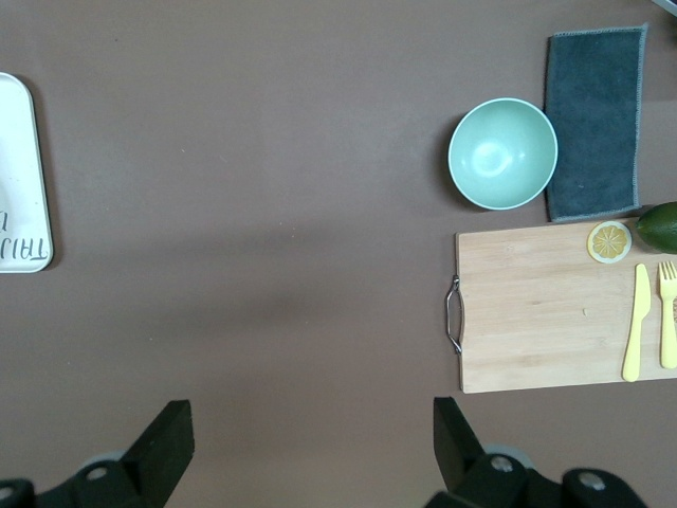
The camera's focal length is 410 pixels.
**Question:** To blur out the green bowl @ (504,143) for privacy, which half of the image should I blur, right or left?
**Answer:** Right

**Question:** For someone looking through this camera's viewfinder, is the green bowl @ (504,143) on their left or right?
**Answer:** Right

